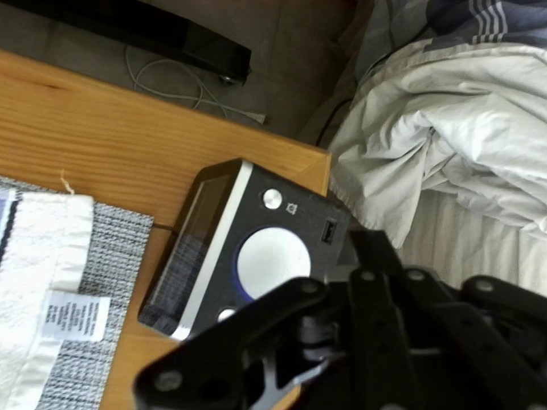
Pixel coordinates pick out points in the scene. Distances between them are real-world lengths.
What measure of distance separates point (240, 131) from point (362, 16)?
34.43 inches

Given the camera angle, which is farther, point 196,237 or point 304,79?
point 304,79

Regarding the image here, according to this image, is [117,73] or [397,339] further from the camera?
[117,73]

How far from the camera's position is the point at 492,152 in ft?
1.35

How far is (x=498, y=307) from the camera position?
0.11 metres

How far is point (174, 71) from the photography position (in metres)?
0.95

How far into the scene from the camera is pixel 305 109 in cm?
104.7

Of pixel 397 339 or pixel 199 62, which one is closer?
pixel 397 339

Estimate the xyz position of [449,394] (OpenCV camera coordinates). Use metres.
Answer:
(0.035, 0.038, 0.082)

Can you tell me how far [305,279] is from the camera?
0.398 feet

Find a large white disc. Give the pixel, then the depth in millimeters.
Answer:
(274, 259), 212 millimeters

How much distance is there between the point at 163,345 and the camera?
255 mm

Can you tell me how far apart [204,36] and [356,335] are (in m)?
0.83

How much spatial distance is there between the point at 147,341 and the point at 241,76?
70.2 cm

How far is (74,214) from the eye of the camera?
243 millimetres

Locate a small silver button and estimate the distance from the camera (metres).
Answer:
[271,199], 0.218 metres

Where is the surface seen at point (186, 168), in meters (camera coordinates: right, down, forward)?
(-0.056, -0.023, 0.274)

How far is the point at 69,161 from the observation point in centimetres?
25.1

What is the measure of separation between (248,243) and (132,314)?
9.3 centimetres
